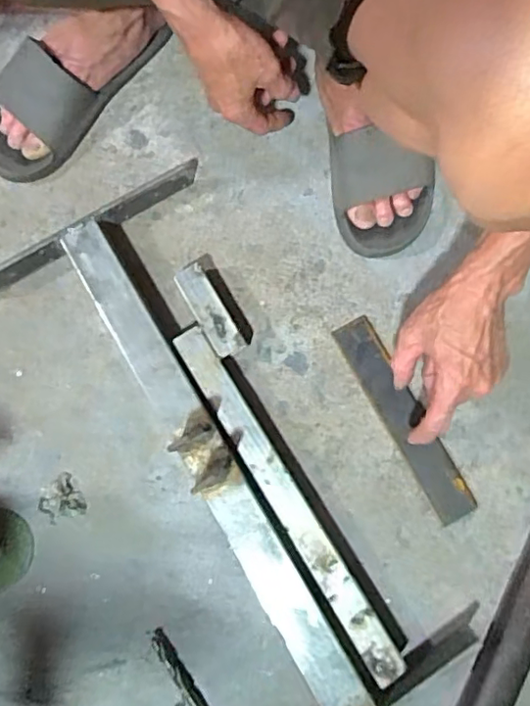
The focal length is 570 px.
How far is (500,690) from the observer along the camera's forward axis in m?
0.512

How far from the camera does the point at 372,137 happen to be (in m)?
0.539

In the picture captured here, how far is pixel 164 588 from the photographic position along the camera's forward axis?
0.548 m

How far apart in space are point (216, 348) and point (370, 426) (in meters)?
0.169

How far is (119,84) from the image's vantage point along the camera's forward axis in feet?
1.962

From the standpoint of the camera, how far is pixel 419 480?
552 millimetres

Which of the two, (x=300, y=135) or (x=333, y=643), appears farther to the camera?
(x=300, y=135)

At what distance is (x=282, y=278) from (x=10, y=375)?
288 mm

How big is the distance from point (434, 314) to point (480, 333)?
0.040m

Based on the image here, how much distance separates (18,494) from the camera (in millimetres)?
559

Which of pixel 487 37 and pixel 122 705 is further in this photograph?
pixel 122 705

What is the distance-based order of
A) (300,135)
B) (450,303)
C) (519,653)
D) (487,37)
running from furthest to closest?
(300,135) → (519,653) → (450,303) → (487,37)

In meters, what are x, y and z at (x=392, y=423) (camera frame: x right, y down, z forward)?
(0.125, 0.066, 0.560)

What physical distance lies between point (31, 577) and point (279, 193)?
1.443 feet

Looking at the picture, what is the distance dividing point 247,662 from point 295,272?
1.186ft

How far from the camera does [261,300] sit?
1.893 ft

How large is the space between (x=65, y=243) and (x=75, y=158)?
119mm

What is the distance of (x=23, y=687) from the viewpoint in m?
0.545

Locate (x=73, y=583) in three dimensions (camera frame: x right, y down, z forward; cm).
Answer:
(-17.3, 20.6, 54.9)

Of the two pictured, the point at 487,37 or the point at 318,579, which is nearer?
the point at 487,37

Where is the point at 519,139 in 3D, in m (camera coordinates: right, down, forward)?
(0.092, -0.078, 0.195)

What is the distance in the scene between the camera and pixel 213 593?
0.546 metres

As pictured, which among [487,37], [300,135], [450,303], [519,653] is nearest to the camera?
[487,37]
